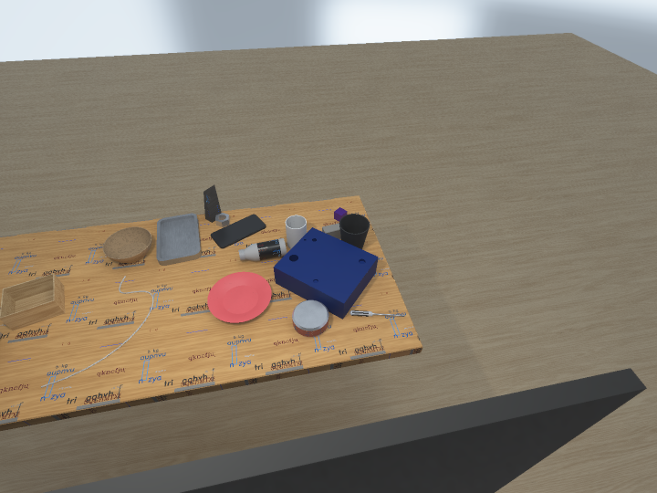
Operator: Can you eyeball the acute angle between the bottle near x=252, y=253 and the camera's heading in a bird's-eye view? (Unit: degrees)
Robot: About 73 degrees
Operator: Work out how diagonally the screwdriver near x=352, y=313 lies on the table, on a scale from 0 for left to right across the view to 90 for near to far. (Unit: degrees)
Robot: About 3 degrees
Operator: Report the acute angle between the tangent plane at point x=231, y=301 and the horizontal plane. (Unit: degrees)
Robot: About 0 degrees
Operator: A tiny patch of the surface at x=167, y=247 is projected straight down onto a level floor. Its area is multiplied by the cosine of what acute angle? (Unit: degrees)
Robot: About 0 degrees
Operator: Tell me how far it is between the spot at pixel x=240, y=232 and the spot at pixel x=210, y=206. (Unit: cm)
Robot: About 11.6 centimetres
